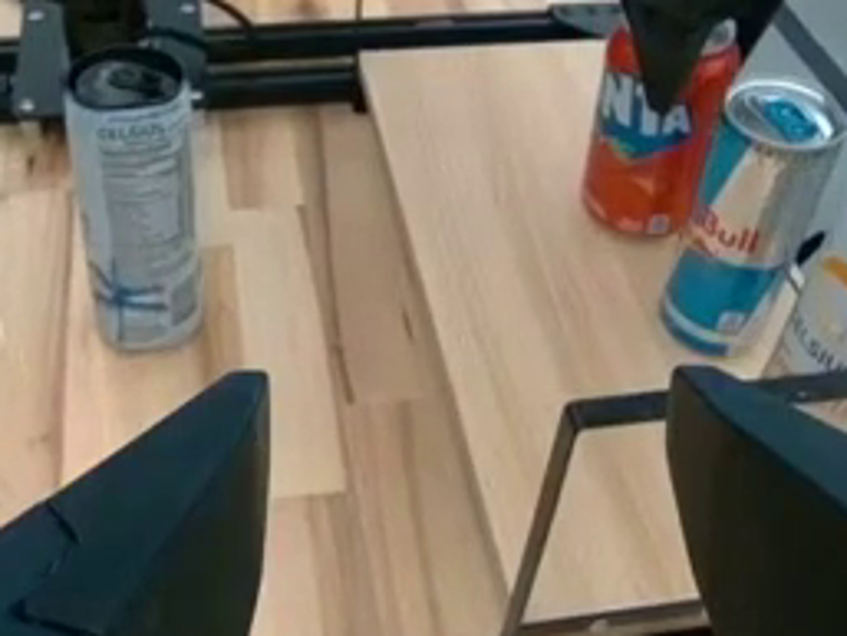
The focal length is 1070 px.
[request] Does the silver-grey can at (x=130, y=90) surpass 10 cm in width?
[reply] no
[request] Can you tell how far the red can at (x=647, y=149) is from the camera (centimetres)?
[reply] about 54.5 cm
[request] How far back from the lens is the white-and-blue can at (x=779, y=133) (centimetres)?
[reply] about 44.7 cm
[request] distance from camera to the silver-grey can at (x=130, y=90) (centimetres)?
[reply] about 48.7 cm
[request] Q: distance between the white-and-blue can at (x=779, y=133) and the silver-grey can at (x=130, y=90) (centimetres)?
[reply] about 28.5 cm
